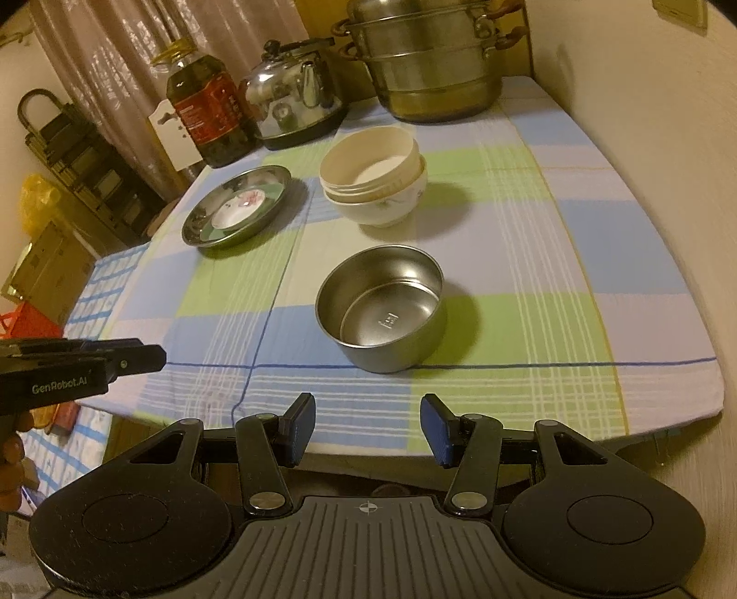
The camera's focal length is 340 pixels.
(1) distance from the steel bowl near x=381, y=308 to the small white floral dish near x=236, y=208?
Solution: 380 millimeters.
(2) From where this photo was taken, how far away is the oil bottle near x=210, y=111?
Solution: 623 millimeters.
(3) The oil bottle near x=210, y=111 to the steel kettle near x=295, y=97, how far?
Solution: 213 millimeters.
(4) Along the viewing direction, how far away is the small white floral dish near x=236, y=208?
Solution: 561 millimeters.
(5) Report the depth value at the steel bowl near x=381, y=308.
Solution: 340 millimeters.
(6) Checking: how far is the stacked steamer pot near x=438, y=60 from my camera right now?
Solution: 442 millimeters.
